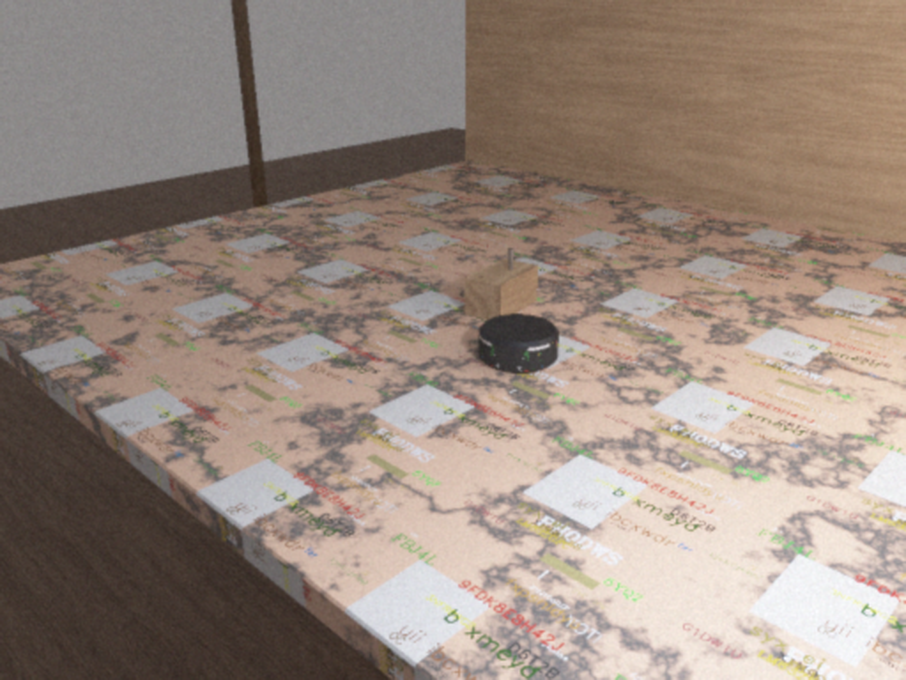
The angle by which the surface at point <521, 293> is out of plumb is 0°.
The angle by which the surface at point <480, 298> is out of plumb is 0°.
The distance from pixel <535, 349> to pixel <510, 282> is 15 cm.
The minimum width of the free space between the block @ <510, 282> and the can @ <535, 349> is 5 cm.
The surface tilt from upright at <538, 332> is 88°.
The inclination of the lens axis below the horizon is 24°.
